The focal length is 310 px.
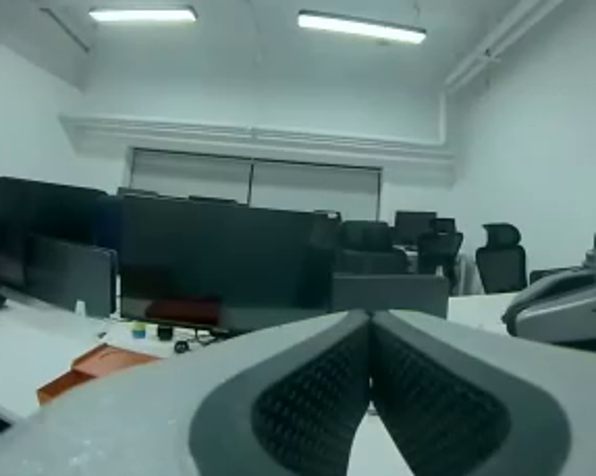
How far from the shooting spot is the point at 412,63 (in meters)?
3.472

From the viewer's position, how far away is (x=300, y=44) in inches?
137.05

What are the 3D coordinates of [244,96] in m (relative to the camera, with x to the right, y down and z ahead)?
(-0.745, -1.763, 3.773)

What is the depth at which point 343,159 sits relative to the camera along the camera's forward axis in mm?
3873

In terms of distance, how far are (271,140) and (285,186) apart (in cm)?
79.7

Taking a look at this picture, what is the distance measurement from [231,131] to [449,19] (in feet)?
9.466

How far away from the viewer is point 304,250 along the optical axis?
0.911 meters

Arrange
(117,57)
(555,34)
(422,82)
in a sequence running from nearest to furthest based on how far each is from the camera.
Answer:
(555,34), (422,82), (117,57)

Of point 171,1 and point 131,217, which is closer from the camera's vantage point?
point 131,217

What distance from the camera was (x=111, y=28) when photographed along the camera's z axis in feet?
11.502

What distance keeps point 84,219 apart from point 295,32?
318.7 cm

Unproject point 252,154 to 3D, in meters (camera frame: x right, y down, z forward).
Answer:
(-0.622, -1.070, 4.072)

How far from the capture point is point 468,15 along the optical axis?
243.3cm

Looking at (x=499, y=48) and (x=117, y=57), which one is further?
(x=117, y=57)

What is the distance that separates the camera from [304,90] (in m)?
3.691

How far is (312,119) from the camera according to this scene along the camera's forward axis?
3738 millimetres

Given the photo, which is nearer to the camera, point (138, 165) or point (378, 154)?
point (378, 154)

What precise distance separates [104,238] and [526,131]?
135.46 inches

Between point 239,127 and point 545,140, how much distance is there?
3280 millimetres

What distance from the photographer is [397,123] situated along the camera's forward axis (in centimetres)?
364.7

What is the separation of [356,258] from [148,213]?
1085mm

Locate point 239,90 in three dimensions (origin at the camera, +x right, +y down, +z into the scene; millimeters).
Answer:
(-806, -1846, 3766)

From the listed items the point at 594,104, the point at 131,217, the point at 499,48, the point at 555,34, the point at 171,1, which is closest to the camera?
the point at 131,217
